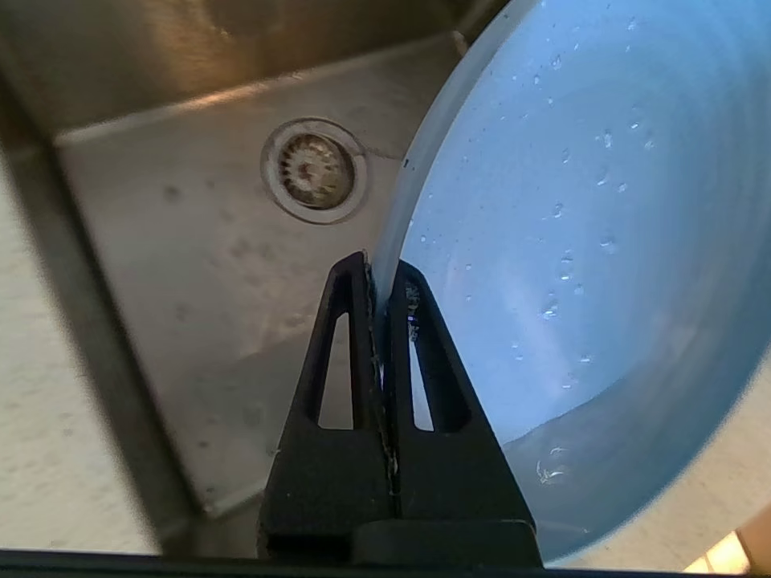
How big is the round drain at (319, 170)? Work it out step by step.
Actual size ≈ 11.9 cm
Edge pixels: (262, 170), (366, 170)
Size in the image = 366 - 262 = 104 px
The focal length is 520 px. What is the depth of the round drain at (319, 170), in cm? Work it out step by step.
Depth = focal length · actual size / size in the image = 520 · 11.9 / 104 = 59.5 cm
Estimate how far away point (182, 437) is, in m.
0.480
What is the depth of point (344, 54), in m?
0.604
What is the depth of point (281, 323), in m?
0.526
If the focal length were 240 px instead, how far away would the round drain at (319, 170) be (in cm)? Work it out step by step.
Depth = focal length · actual size / size in the image = 240 · 11.9 / 104 = 27.5 cm
